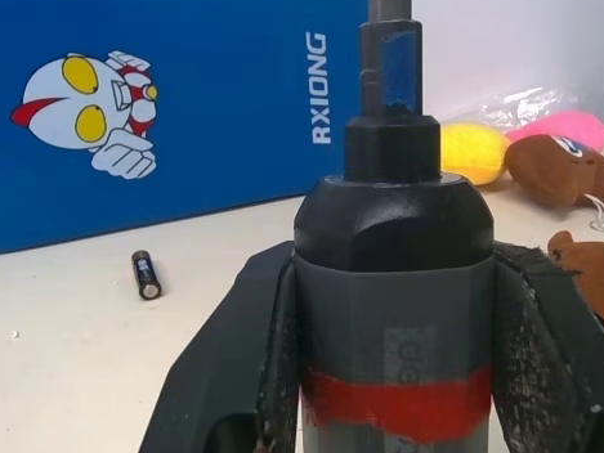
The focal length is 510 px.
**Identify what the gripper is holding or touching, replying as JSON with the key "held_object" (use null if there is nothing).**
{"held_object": "dark grey cylindrical tool with a red band and a black top"}

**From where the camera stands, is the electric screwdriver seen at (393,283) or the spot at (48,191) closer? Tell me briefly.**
Going with the electric screwdriver seen at (393,283).

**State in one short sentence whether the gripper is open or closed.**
The gripper is closed around an object.

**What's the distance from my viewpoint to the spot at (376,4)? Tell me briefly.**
It's roughly 0.082 m from the lens.

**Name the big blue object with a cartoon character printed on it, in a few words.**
a blue box

